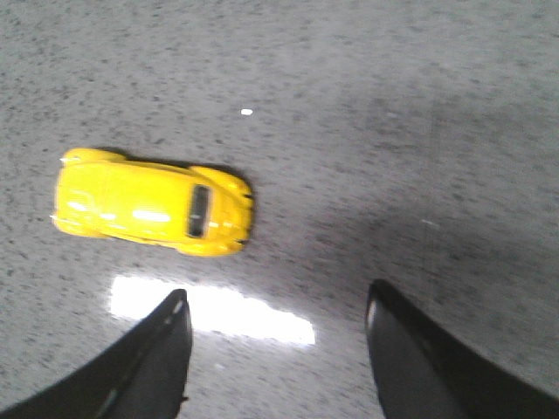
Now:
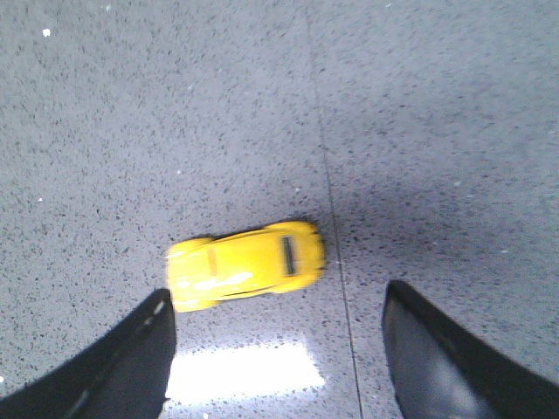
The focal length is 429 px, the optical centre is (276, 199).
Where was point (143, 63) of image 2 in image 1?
out of view
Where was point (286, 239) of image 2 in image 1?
moved
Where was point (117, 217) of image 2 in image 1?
[158, 98]
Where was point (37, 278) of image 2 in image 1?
[47, 150]
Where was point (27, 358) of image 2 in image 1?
[17, 241]
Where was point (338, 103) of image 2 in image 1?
[477, 13]
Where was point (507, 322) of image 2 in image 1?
out of view
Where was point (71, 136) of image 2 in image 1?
out of view
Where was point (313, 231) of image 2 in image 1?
moved
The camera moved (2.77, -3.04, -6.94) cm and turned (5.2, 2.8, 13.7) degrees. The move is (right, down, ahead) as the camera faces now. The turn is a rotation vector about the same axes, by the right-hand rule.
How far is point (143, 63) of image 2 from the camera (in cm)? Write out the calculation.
Match in image 1: out of view, so can't triangulate
Depth by eye ≈ 34.1 cm
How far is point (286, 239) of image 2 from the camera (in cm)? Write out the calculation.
Match in image 1: it moved, so can't triangulate
Depth by eye ≈ 28.1 cm
